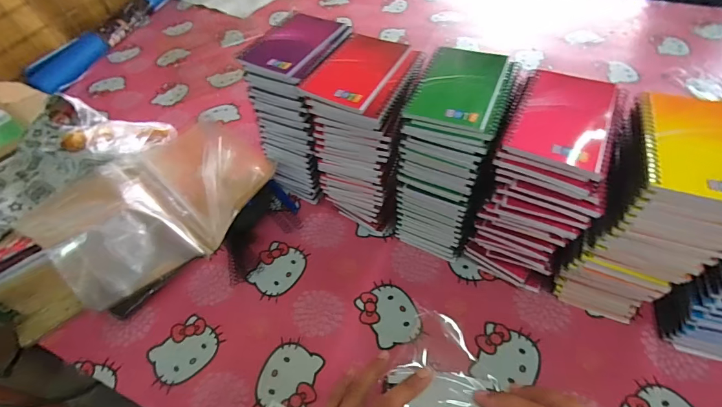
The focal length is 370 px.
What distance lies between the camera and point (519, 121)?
0.36 meters

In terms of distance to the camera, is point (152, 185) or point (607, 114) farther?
point (152, 185)

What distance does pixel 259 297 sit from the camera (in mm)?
512

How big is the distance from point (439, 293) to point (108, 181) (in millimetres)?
552

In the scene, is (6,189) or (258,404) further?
(6,189)

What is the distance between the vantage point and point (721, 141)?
332 millimetres

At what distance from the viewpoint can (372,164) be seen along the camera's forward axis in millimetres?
462

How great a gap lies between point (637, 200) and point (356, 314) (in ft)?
1.09

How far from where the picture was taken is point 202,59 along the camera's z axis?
2.915 ft

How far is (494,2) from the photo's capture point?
0.98 meters

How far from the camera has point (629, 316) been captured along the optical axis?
1.498 feet

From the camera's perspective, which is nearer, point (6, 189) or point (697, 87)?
point (6, 189)

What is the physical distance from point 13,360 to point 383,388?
0.49 m

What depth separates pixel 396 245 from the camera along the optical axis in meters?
0.55

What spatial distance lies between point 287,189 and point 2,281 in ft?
1.22

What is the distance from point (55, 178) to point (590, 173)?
73.9 centimetres

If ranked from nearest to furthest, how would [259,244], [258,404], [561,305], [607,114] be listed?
[607,114], [258,404], [561,305], [259,244]

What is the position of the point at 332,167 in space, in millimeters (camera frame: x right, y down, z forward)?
(-38, -48, 500)

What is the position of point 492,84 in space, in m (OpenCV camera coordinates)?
(0.138, -0.125, 0.393)

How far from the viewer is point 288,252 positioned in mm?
554

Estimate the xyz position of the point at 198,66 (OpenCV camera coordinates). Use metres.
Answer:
(-0.378, -0.318, 0.871)

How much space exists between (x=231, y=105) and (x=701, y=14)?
1.11 metres

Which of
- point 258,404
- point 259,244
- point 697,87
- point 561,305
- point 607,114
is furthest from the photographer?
point 697,87
